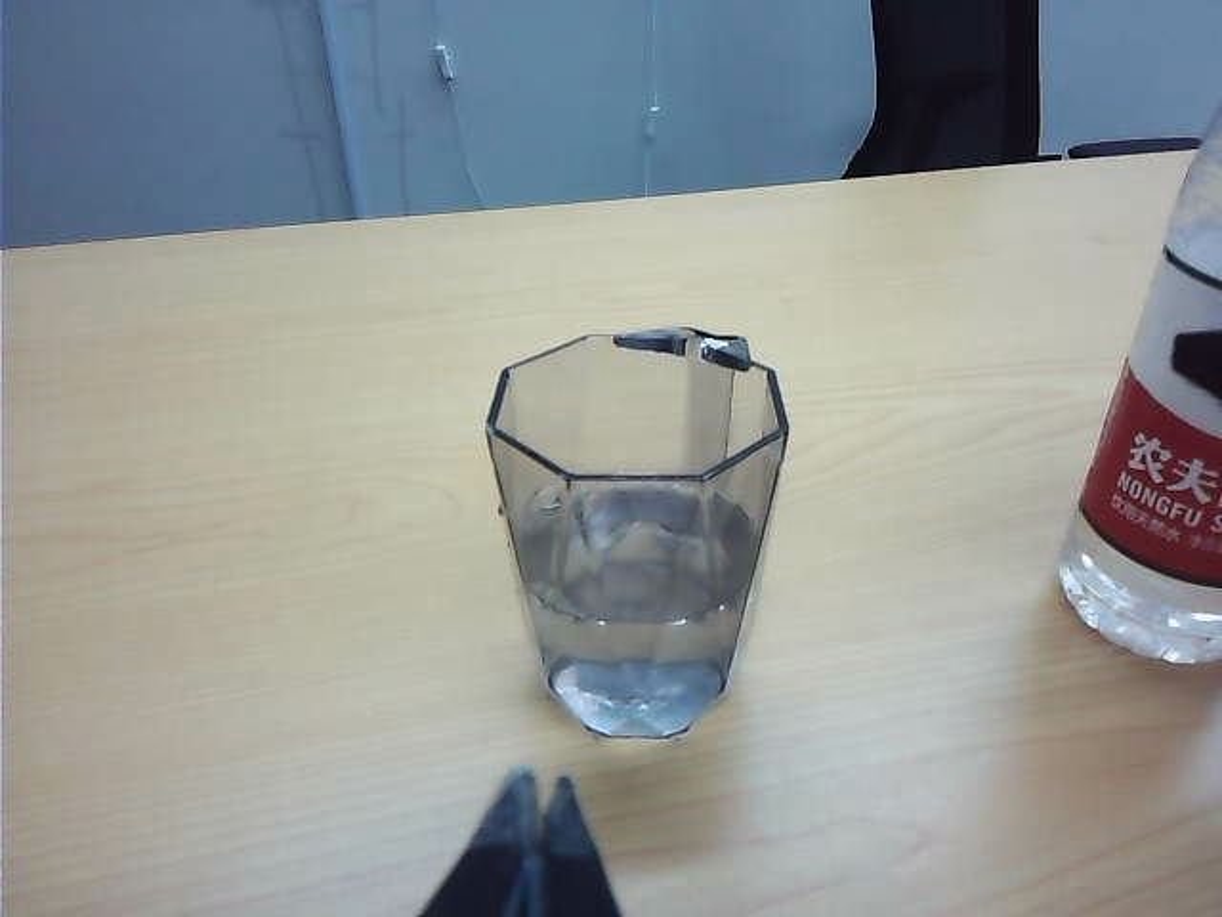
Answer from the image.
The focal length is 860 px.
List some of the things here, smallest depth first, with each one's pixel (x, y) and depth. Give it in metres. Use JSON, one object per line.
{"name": "clear drinking glass", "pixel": [636, 474], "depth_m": 0.201}
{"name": "plastic water bottle", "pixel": [1140, 560], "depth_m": 0.279}
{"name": "black office chair", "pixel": [959, 81], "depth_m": 1.422}

